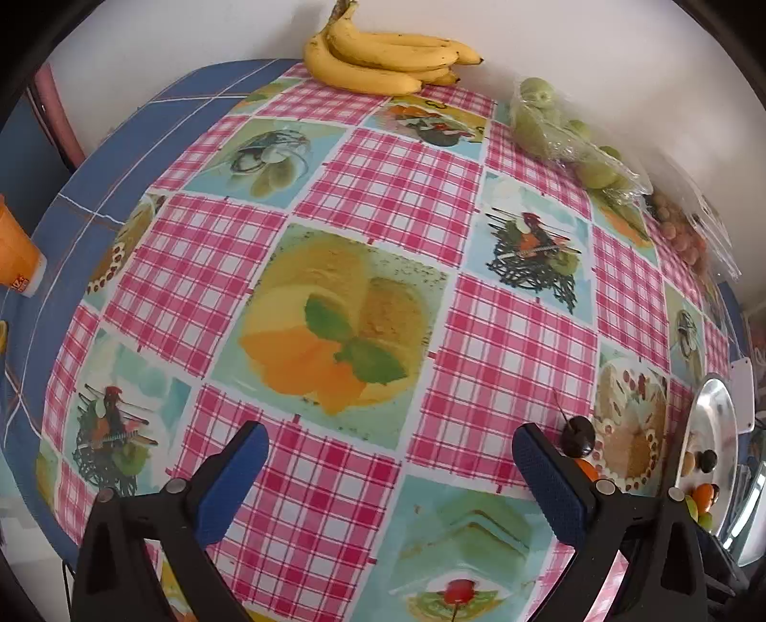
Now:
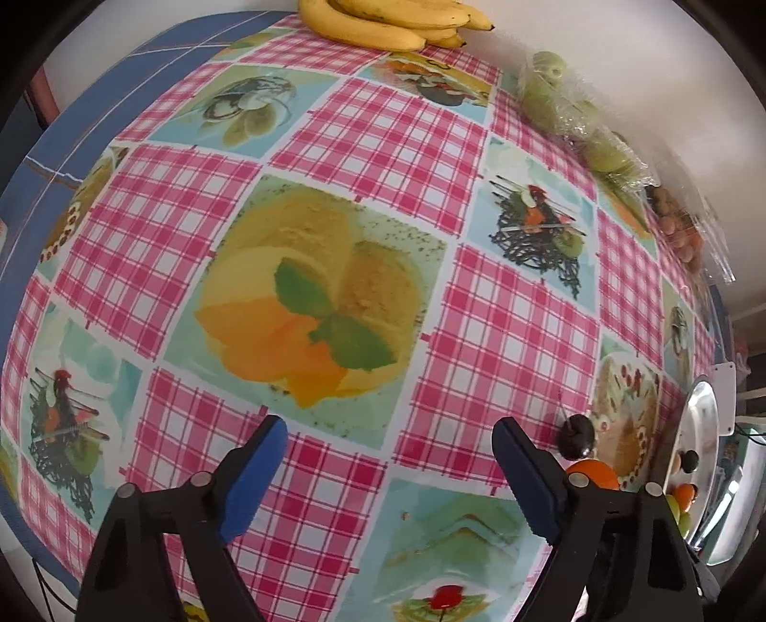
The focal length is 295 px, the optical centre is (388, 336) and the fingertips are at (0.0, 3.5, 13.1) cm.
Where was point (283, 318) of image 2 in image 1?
[312, 343]
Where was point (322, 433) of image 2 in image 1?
[346, 436]
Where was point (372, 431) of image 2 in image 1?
[388, 434]
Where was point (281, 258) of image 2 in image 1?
[309, 294]
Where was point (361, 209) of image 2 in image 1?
[373, 250]
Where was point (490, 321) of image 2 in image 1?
[489, 338]
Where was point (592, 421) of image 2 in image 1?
[594, 424]
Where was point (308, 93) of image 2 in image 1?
[321, 145]
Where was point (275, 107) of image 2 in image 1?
[294, 161]
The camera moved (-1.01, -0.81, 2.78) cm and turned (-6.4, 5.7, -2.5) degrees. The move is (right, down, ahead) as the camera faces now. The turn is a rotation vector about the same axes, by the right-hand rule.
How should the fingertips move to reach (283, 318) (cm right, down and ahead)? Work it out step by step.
In image 1: (312, 343)
Lens distortion: small
Without the rotation = (312, 343) rotated by (6.4, -5.7, 2.5) degrees = (280, 306)
Disparity in y = 306 − 318 = -12 px
Pixels from centre = 306 − 336 = -30 px
Depth = (focal length × move down − pixels from centre × move ahead) ÷ disparity = (295 × (-0.81) − (-30) × 2.78) ÷ (-12) = (-238.95 − (-83.4)) ÷ (-12) = -155.55 ÷ (-12) = 13.0 cm
Right of the camera ≈ -4.8 cm
Down from the camera ≈ -0.9 cm
Offset = (right, down, depth) − fingertips = (-4.8, -0.9, 13.0) − (0.0, 3.5, 13.1) = (-4.8, -4.4, -0.1) cm
Between the fingers? no
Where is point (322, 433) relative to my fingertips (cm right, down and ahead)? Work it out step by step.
In image 1: (346, 436)
Lens distortion: small
Without the rotation = (346, 436) rotated by (6.4, -5.7, 2.5) degrees = (314, 400)
Disparity in y = 400 − 433 = -33 px
Pixels from centre = 400 − 336 = 64 px
Depth = (focal length × move down − pixels from centre × move ahead) ÷ disparity = (295 × (-0.81) − 64 × 2.78) ÷ (-33) = (-238.95 − 177.92) ÷ (-33) = -416.87 ÷ (-33) = 12.6 cm
Right of the camera ≈ -3.0 cm
Down from the camera ≈ 4.4 cm
Offset = (right, down, depth) − fingertips = (-3.0, 4.4, 12.6) − (0.0, 3.5, 13.1) = (-3.0, 0.9, -0.5) cm
Between the fingers? maybe
